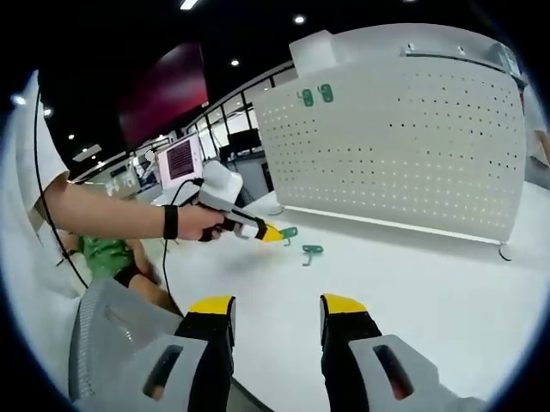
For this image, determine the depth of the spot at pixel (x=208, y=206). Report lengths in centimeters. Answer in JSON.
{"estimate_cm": 29.6}
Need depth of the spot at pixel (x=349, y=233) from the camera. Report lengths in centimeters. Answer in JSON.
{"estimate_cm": 39.2}
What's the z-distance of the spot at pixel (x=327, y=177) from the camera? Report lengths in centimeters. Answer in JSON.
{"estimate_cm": 44.0}
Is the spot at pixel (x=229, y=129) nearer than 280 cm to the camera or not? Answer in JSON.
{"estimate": false}
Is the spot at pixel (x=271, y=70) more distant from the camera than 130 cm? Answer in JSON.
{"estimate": true}
